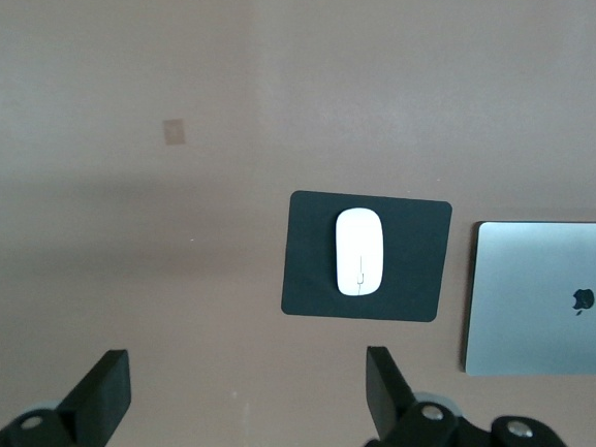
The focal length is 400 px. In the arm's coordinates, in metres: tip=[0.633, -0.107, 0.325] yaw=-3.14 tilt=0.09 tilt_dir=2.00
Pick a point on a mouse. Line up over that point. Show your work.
Mouse: pixel (359, 235)
Spot straight below the gripper: (256, 207)
Offset right in the picture ~ 0.127 m
Offset up in the picture ~ -0.036 m
Picture right, in the arm's axes = (cos(yaw), sin(yaw)) = (cos(-3.14), sin(-3.14)) = (-1.000, -0.002)
Picture up, in the arm's axes = (-sin(yaw), cos(yaw)) = (0.002, -1.000)
Move = offset right * picture right + offset up * picture up = 0.127 * (-1.000, -0.002) + (-0.036) * (0.002, -1.000) = (-0.127, 0.036) m
New position = tip + move = (0.633, -0.107) + (-0.127, 0.036) = (0.506, -0.071) m
Length of the move = sqrt((-0.127)**2 + 0.036**2) = 0.132 m
Lined up before the move (within 0.02 m)? 0.132 >= 0.02, so no
